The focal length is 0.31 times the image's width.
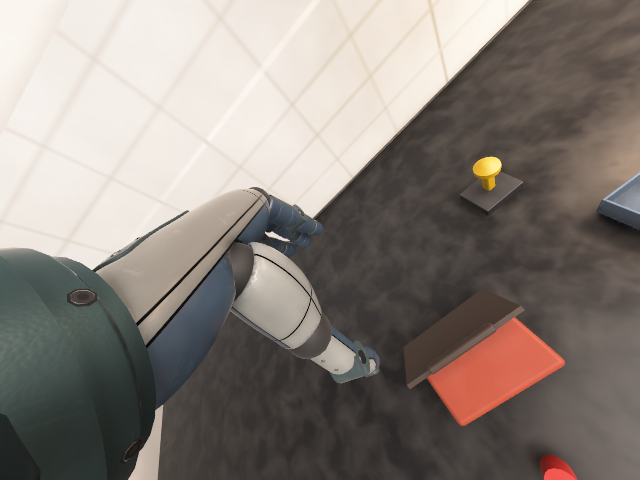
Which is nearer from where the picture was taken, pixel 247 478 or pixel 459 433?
pixel 459 433

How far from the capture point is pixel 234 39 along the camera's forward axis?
0.353 meters

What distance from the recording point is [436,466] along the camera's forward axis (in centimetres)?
30.8

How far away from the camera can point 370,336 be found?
0.433 m

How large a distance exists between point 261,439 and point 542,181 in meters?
0.728

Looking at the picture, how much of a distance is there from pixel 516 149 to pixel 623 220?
0.613 feet

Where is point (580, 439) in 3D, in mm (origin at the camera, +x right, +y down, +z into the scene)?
(289, 221, 249)

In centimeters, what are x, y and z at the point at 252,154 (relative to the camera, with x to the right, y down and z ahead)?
(-14.2, -18.0, 47.2)

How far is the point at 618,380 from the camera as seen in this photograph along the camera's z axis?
250mm

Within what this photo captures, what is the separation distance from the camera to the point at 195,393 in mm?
678

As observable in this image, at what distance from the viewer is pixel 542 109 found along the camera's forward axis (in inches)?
16.17

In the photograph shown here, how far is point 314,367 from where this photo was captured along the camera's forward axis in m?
0.477

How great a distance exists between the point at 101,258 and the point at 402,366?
2.104ft

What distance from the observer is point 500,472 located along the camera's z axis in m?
0.273

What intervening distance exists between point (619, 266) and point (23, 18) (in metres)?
0.863

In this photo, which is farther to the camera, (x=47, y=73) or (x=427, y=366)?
(x=47, y=73)

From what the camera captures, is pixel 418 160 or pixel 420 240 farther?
pixel 418 160

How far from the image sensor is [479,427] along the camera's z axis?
29.9 centimetres

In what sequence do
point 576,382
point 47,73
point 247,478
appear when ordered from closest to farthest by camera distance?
point 576,382, point 47,73, point 247,478

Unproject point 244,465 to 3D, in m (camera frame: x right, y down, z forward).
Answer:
(-0.163, 0.486, 0.484)

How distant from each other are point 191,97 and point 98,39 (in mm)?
115

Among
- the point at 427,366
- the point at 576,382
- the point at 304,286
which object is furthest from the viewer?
the point at 576,382

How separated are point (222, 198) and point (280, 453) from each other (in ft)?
1.851
